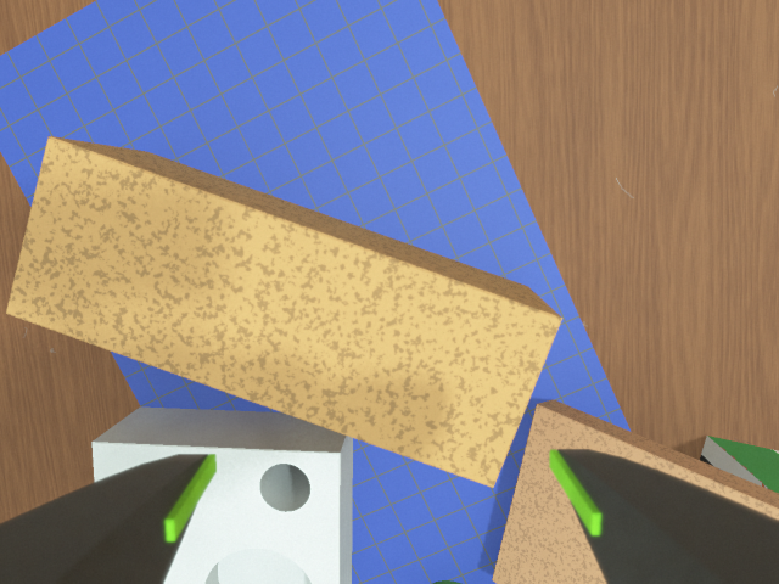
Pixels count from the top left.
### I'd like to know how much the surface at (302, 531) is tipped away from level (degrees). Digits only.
0

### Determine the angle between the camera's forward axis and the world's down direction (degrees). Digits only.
10

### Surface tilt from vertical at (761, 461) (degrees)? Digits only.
0

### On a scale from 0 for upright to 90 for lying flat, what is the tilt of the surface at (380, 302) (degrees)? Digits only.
90

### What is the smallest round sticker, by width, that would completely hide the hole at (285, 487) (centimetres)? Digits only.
2

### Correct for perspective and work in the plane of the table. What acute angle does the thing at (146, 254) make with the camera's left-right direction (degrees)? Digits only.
19

